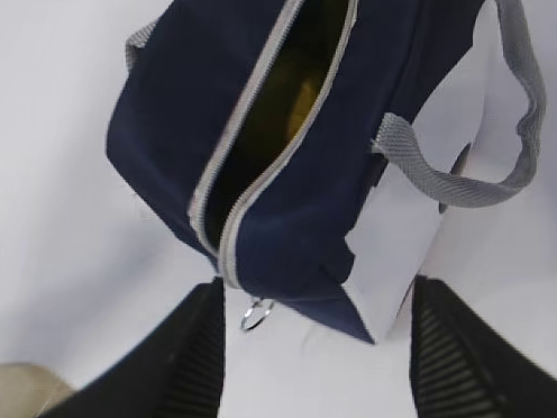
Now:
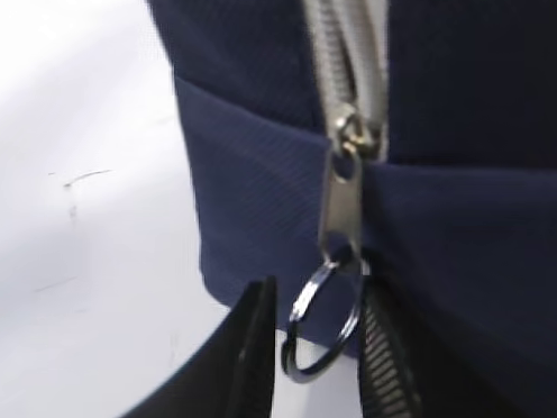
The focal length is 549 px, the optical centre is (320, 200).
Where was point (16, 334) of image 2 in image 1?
[134, 288]
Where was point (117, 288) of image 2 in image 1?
[174, 265]
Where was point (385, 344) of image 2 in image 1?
on the gripper
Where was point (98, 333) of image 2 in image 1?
[171, 288]
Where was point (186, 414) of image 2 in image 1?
on the gripper
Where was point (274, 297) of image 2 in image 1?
on the gripper
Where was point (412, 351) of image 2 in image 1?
on the gripper
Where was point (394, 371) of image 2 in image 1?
on the gripper
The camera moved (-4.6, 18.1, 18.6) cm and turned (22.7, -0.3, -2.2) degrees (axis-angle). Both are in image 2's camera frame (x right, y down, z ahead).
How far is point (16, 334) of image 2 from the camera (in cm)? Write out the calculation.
Same point in image 1: (134, 288)
Lens distortion: small
Without the rotation = (134, 288) rotated by (-22.7, 0.3, 2.2) degrees = (100, 531)
Disparity in y = 531 - 334 = 197 px
Pixels from centre = 531 - 200 = 331 px
Depth = (focal length * move down - pixels from centre * move ahead) / disparity = (549 * 18.1 - 331 * 18.6) / 197 = (9936.9 - 6156.6) / 197 = 3780.3 / 197 = 19.2 cm
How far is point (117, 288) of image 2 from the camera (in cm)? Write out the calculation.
Same point in image 1: (174, 265)
Lens distortion: small
Without the rotation = (174, 265) rotated by (-22.7, 0.3, 2.2) degrees = (150, 503)
Disparity in y = 503 - 288 = 215 px
Pixels from centre = 503 - 200 = 303 px
Depth = (focal length * move down - pixels from centre * move ahead) / disparity = (549 * 18.1 - 303 * 18.6) / 215 = (9936.9 - 5635.8) / 215 = 4301.1 / 215 = 20.0 cm
